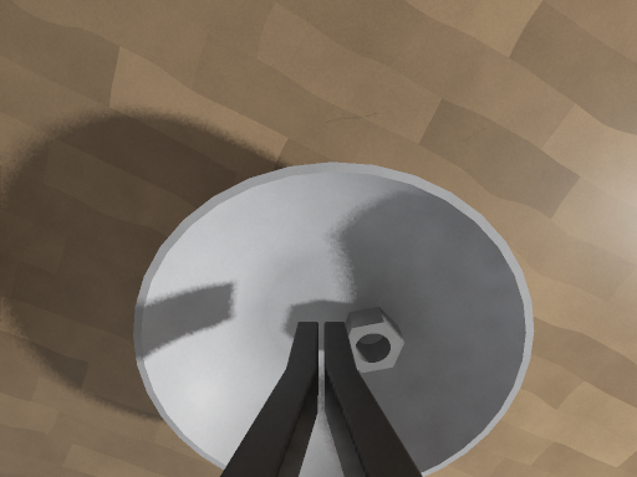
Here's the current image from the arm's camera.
camera-nearest of the point at (111, 378) and the point at (330, 213) - the point at (330, 213)
nearest to cam (the bowl @ (331, 270)|the point at (309, 31)) - the point at (309, 31)
the bowl @ (331, 270)–the nut @ (378, 349) distance - 4.7cm
distance from camera to the nut @ (378, 349) - 15.6cm
range the point at (42, 214) to the point at (621, 194) - 26.1cm
farther-by the point at (42, 214) vs the point at (566, 60) - 2.1cm
depth of the point at (334, 281) - 15.0cm
measured depth of the point at (621, 194) - 14.0cm
